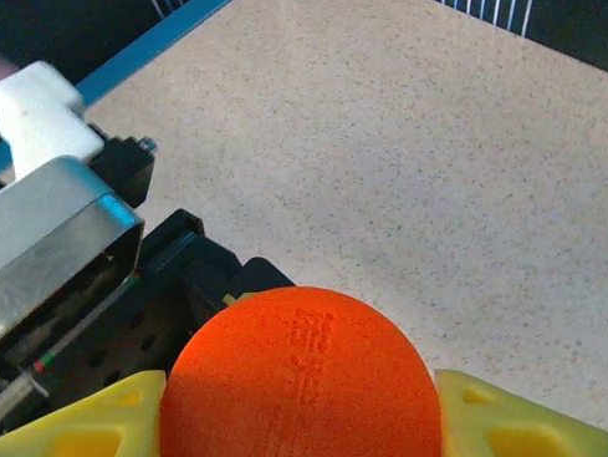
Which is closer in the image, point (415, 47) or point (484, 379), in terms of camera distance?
point (484, 379)

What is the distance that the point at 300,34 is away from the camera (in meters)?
0.623

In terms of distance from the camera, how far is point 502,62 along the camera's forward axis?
1.722 ft

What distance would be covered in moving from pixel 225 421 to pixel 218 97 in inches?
22.09

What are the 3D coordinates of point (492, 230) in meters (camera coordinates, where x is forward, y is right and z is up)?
(0.432, 0.167, -0.002)

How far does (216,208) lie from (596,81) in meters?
0.405

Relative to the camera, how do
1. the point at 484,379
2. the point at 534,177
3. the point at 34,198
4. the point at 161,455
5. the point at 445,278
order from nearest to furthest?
the point at 161,455 → the point at 34,198 → the point at 484,379 → the point at 445,278 → the point at 534,177

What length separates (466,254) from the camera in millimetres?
426

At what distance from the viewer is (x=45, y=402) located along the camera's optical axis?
138mm

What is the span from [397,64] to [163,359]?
476 mm

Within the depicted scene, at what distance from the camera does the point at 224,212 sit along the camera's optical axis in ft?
1.662

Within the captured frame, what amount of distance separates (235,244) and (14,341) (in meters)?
0.389

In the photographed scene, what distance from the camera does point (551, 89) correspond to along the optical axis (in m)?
0.494

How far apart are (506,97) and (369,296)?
25.7 centimetres

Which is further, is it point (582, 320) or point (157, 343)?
point (582, 320)

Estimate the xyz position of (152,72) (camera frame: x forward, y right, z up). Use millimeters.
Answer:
(650, -205, 210)

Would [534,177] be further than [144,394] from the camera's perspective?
Yes

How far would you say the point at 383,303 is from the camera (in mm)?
421

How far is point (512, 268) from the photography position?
1.351 feet

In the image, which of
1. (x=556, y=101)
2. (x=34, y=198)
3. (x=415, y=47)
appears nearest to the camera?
(x=34, y=198)

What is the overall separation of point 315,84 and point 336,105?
4.6cm

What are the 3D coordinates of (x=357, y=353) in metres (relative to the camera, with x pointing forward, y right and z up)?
(0.083, 0.009, -0.021)

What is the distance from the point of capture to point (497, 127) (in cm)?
48.5
